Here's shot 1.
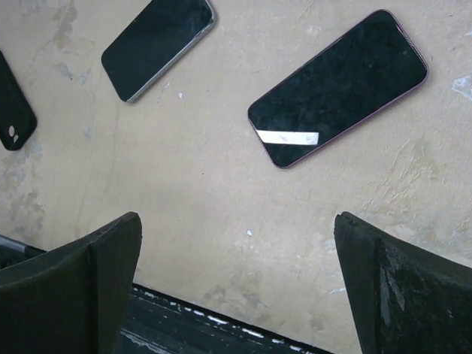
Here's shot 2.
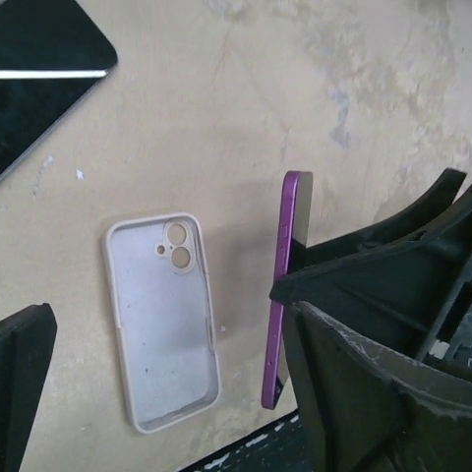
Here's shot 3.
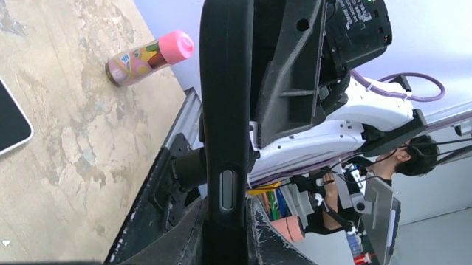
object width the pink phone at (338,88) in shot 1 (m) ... 0.069
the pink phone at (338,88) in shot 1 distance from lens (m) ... 0.274
